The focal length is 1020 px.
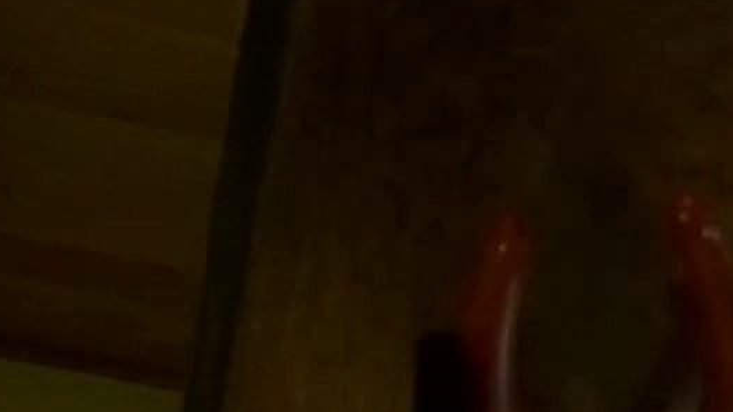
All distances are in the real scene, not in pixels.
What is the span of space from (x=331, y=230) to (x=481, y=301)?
0.027 meters

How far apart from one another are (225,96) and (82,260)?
26.2 cm

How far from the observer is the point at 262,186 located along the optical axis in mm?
163

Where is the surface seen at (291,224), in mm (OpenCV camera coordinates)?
(-12, 3, 165)

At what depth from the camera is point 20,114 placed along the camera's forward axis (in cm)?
102.9

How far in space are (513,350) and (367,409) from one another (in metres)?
0.035

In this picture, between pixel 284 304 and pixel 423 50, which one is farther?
pixel 284 304

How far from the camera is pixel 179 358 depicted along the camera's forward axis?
1.177m

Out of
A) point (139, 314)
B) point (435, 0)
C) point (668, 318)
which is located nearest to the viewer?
point (435, 0)

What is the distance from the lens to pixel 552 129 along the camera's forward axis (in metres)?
0.153

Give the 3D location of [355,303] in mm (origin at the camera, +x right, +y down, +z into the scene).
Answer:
(-2, 16, 170)

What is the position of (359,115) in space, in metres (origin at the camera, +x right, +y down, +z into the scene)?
(-0.001, -0.013, 0.154)

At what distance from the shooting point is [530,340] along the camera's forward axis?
17.2 cm

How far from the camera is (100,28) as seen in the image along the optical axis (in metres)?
0.978

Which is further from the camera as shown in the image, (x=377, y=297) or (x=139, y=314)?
(x=139, y=314)

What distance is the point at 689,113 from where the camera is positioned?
0.151 metres

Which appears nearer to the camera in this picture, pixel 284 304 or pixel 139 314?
pixel 284 304

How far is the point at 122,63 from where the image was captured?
99.4cm

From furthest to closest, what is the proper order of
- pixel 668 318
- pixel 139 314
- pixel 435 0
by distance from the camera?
pixel 139 314 > pixel 668 318 > pixel 435 0

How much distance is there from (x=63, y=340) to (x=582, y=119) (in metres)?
1.105

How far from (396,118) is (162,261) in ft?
3.221

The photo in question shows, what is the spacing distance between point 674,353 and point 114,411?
106.0 centimetres

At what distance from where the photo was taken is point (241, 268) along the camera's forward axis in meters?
0.171
